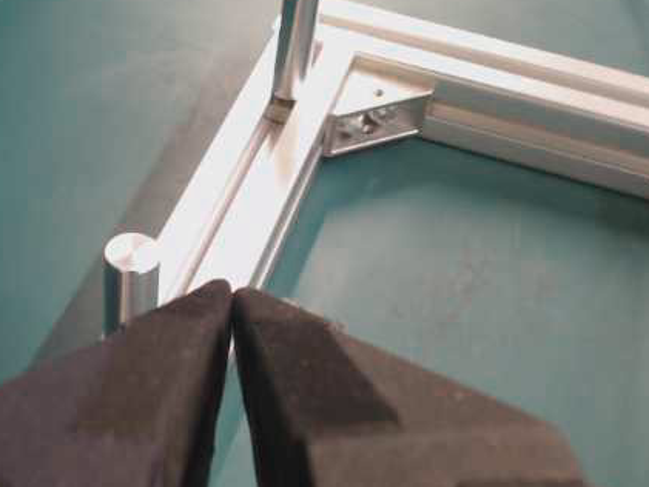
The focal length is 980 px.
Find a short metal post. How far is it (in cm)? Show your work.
Location: (130, 256)
Opposite edges: (105, 283), (158, 283)
Size in the image = 158 - 105 = 53 px
Real size ≈ 1.1 cm
Depth = focal length · real size / size in the image = 980 · 1.1 / 53 = 20.3 cm
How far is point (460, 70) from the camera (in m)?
0.36
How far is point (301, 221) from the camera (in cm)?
33.9
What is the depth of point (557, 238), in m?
0.34
